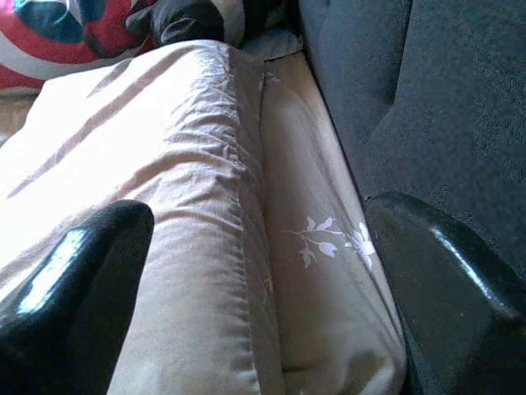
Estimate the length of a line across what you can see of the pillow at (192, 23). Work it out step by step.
Actual size ≈ 31.9 cm
Opposite edges: (126, 23), (275, 23)
Size in pixels = 275 - 126 = 149 px
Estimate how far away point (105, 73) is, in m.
0.57
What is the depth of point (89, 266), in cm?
6.4
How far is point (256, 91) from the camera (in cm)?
62.3
